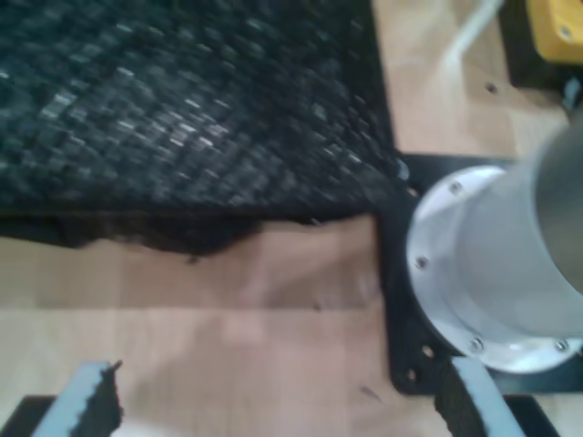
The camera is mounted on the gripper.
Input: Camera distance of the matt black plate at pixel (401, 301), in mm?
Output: 326 mm.
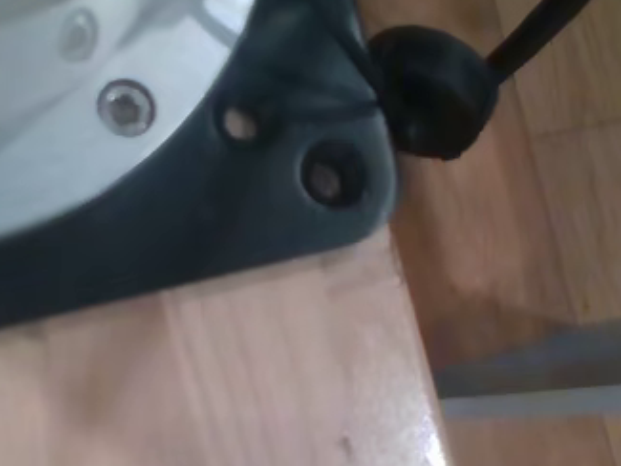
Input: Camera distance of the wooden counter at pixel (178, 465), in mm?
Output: 182 mm.
